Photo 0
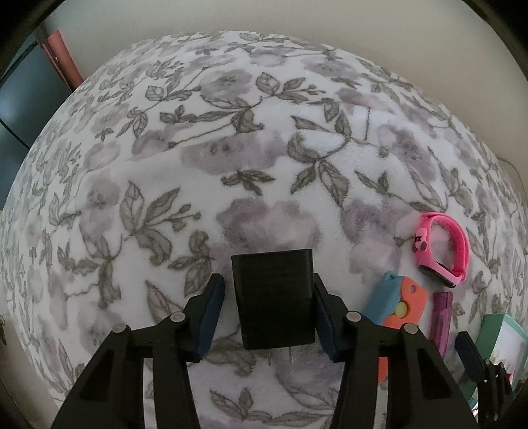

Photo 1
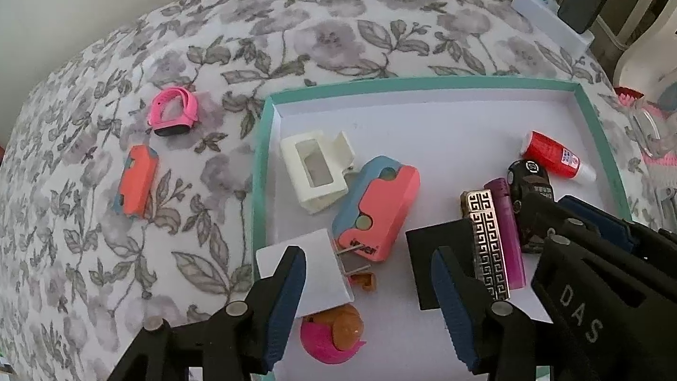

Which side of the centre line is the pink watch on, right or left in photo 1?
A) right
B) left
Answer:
B) left
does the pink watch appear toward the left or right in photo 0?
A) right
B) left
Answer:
A) right
